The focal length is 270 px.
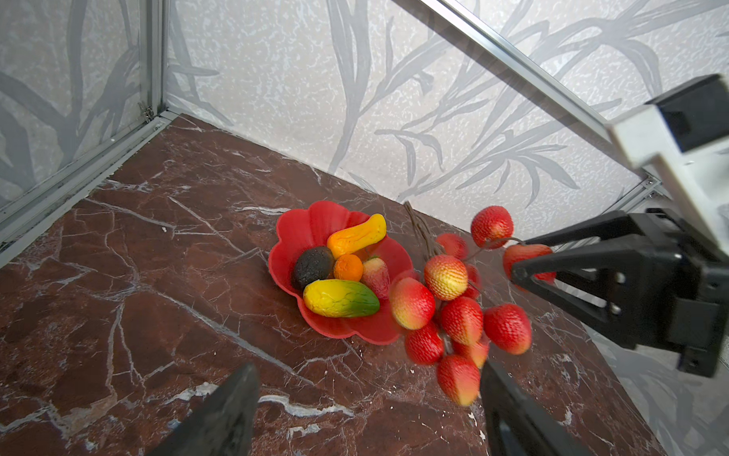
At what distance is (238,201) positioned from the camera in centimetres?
47.5

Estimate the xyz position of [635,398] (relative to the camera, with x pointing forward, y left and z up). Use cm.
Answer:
(65.1, -65.8, -38.6)

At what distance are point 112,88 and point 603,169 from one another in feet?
3.724

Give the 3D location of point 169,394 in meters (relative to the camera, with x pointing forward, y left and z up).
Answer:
(0.271, 0.191, -0.152)

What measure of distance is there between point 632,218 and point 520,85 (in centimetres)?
52.2

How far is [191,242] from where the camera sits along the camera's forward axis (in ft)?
1.266

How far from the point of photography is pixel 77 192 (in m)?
0.377

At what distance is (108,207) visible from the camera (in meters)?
0.362

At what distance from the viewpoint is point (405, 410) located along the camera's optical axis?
0.368 m

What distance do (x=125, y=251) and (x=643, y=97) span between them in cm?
102.6

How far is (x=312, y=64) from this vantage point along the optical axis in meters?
0.553

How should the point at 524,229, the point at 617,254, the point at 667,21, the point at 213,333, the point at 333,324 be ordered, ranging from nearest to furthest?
the point at 617,254 < the point at 213,333 < the point at 333,324 < the point at 667,21 < the point at 524,229

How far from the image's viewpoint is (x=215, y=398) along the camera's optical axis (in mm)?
77

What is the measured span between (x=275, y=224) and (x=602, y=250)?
1.434 ft

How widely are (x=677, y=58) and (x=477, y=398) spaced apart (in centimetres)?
78.0

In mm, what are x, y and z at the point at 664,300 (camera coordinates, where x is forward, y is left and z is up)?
(158, -178, -40)

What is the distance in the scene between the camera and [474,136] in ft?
2.183

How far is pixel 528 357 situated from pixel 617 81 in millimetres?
600

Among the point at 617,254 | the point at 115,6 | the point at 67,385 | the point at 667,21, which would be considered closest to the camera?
the point at 617,254

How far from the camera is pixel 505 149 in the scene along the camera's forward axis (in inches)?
27.14

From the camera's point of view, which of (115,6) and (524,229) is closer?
(115,6)

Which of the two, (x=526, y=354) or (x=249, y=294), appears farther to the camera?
(x=526, y=354)
